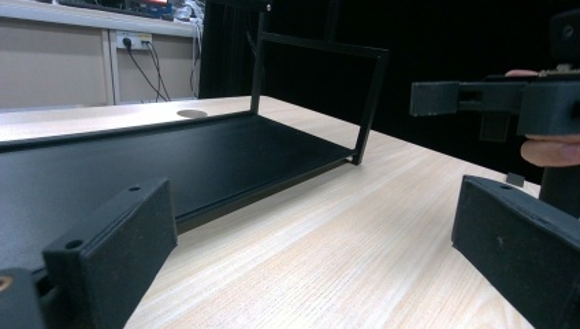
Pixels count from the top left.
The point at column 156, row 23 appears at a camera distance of 5 feet.
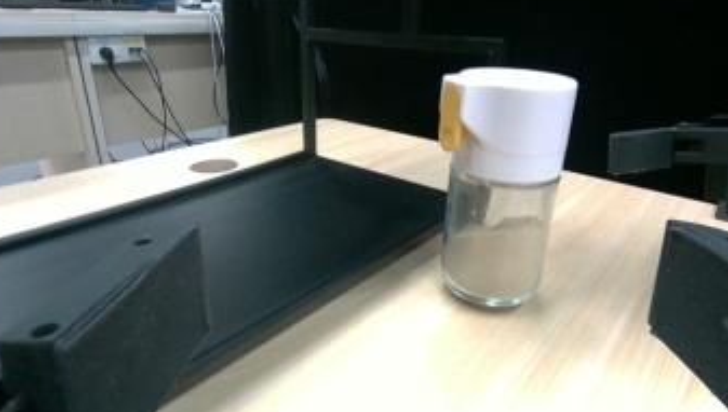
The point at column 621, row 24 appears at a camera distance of 3 feet.
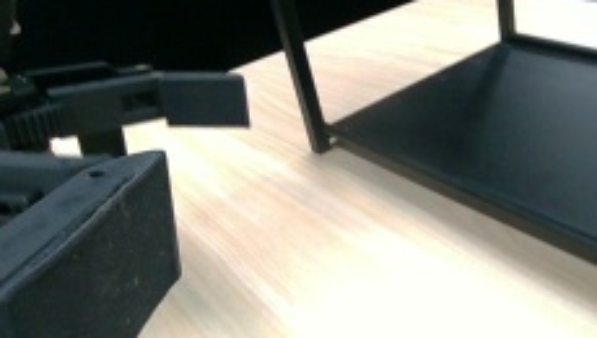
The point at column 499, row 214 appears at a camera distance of 1 foot.
